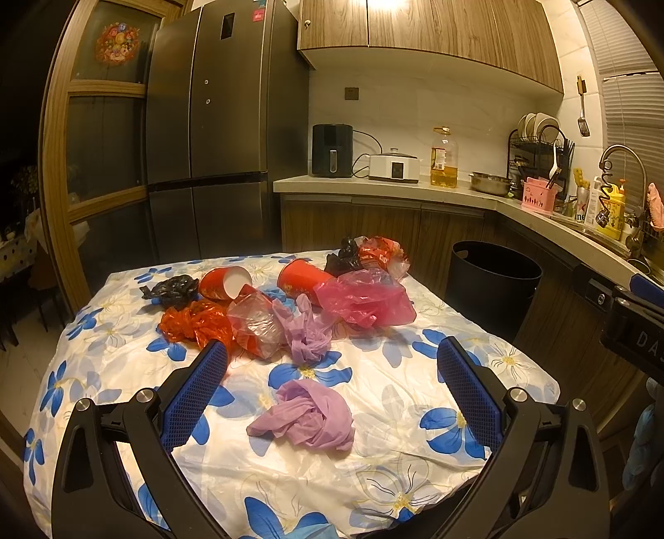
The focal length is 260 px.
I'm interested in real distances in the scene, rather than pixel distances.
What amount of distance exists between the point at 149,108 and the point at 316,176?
3.367ft

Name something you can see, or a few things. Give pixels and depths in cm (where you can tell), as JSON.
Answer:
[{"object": "black bin", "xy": [493, 282], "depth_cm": 40.6}, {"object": "crumpled purple glove", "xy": [306, 418], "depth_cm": 20.6}, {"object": "pink bag", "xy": [364, 298], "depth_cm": 33.6}, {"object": "blue-flowered cloth", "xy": [124, 360], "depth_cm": 25.0}, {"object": "clear bag", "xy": [253, 323]}, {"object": "orange bag", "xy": [195, 323], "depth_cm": 29.2}]

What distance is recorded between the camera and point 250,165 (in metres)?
0.924

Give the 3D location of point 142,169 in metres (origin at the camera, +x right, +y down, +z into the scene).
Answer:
(-1.024, -0.558, 1.045)

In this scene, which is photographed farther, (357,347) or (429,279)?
(429,279)

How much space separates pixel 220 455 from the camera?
17.6 centimetres

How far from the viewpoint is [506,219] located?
85.4 cm

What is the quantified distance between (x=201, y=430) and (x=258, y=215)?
2.995 feet

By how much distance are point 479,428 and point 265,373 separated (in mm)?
262

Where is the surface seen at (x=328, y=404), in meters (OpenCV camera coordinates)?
(-0.001, 0.125, 0.217)

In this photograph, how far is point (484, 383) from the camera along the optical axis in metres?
0.072

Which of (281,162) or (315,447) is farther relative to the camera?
(281,162)

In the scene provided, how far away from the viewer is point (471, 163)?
4.372ft

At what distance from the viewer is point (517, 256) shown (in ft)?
1.708

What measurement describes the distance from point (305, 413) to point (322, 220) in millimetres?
963

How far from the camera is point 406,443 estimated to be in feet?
0.699

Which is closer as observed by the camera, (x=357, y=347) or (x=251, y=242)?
(x=357, y=347)

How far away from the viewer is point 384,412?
0.824ft
